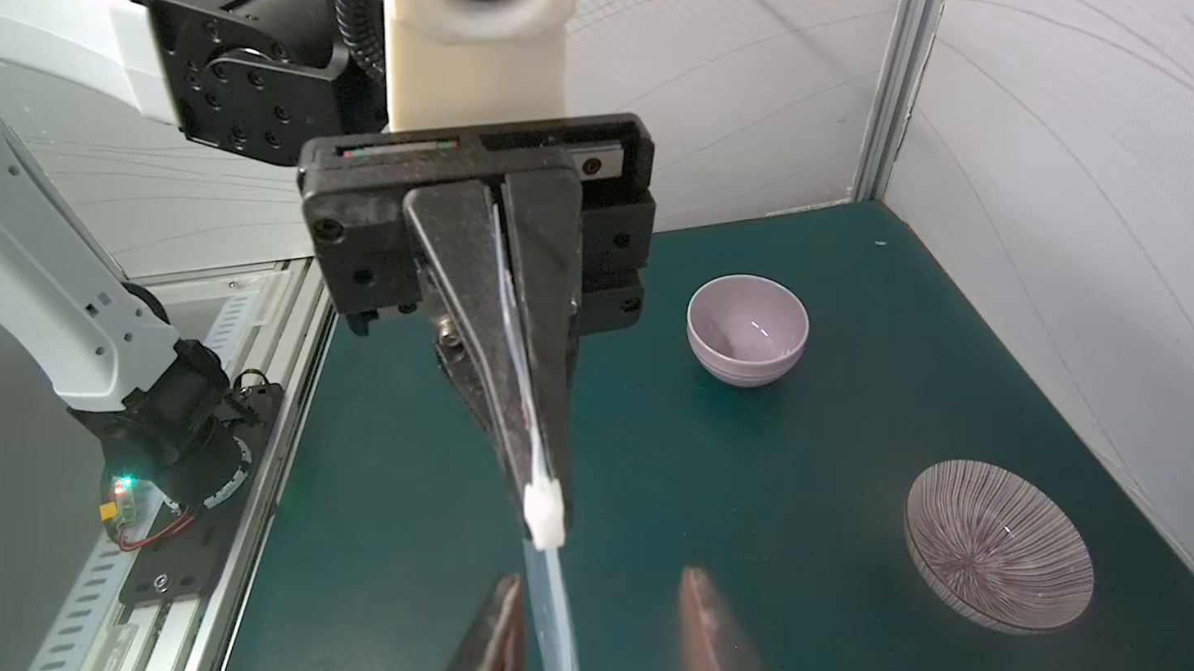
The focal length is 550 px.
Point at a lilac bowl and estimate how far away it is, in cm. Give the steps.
Location: (746, 311)
Edges: (687, 330), (808, 330)
Apparent span = 808 - 687 = 121 px
Actual span ≈ 12.4 cm
Distance from the camera = focal length · actual span / apparent span = 550 · 12.4 / 121 = 56.4 cm
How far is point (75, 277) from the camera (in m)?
0.345
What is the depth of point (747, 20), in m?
0.636
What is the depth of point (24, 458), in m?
0.544
